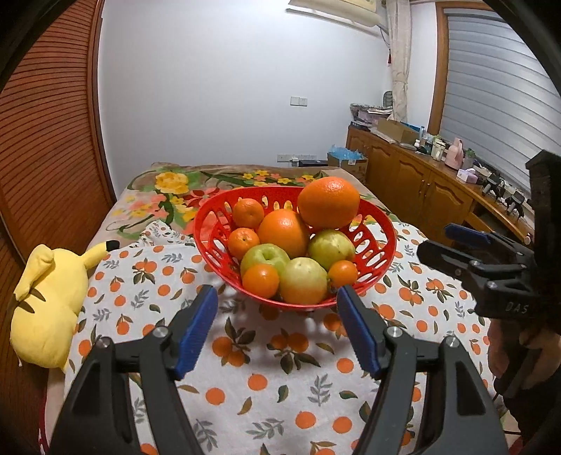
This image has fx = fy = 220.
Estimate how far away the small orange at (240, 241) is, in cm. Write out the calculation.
Real span: about 4.1 cm
Endpoints: (229, 251), (253, 231)
Span in the image = sqrt((253 - 229)^2 + (251 - 231)^2) = 31 px
Depth = focal length * real span / span in the image = 220 * 4.1 / 31 = 29.1 cm
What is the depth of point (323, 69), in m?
1.596
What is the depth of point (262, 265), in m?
0.213
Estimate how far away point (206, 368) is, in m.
0.192
